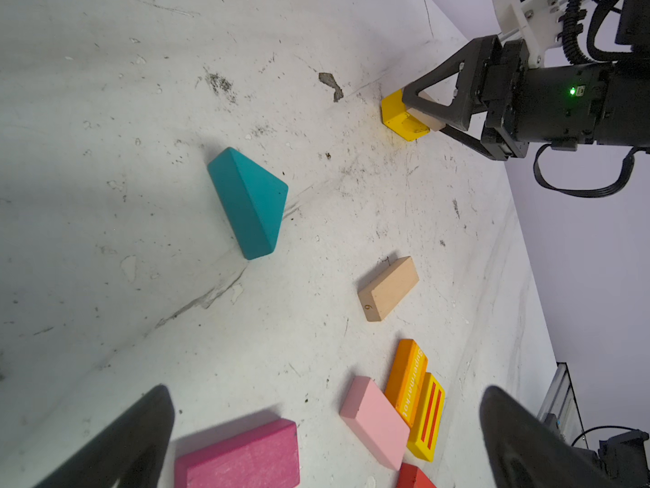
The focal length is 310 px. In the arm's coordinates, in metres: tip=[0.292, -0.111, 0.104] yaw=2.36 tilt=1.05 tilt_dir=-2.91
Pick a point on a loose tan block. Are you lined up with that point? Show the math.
Loose tan block: at (387, 288)
Spot straight below the gripper: (204, 387)
Gap right in the image ≈ 0.142 m
Gap up in the image ≈ 0.062 m
Image right, in the arm's axes = (cos(yaw), sin(yaw)) = (cos(2.36), sin(2.36)) = (-0.710, 0.704)
Image up, in the arm's axes = (-sin(yaw), cos(yaw)) = (-0.704, -0.710)
Move = gap right × image right + gap up × image up = 0.142 × (-0.710, 0.704) + 0.062 × (-0.704, -0.710) = (-0.144, 0.056) m
New position = tip + move = (0.292, -0.111) + (-0.144, 0.056) = (0.148, -0.055) m
Length of the move = √((-0.144)² + 0.056²) = 0.155 m
Lined up (within 0.02 m)? 0.155 ≥ 0.02, so no
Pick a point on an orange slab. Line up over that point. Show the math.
Orange slab: at (410, 379)
Spot straight below the gripper: (204, 387)
Gap right in the image ≈ 0.167 m
Gap up in the image ≈ -0.005 m (measured in the arm's xy plane; from this camera angle, the point appears above the landing spot)
Image right, in the arm's axes = (cos(yaw), sin(yaw)) = (cos(2.36), sin(2.36)) = (-0.710, 0.704)
Image up, in the arm's axes = (-sin(yaw), cos(yaw)) = (-0.704, -0.710)
Move = gap right × image right + gap up × image up = 0.167 × (-0.710, 0.704) + (-0.005) × (-0.704, -0.710) = (-0.115, 0.121) m
New position = tip + move = (0.292, -0.111) + (-0.115, 0.121) = (0.177, 0.010) m
Length of the move = √((-0.115)² + 0.121²) = 0.167 m
Lined up before moving (within 0.02 m)? 0.167 ≥ 0.02, so no
